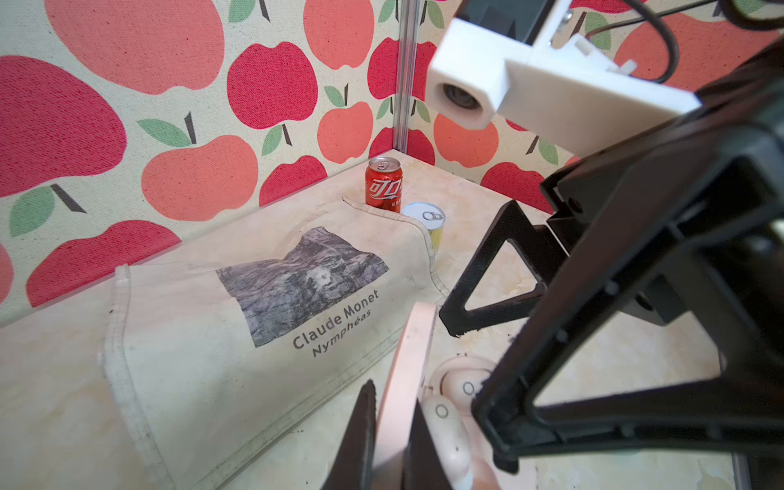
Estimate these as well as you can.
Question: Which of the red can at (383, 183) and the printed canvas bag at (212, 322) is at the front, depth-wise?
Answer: The printed canvas bag

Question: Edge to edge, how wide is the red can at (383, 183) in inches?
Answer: 2.4 in

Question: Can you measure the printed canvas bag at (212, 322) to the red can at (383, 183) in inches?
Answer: 11.8 in

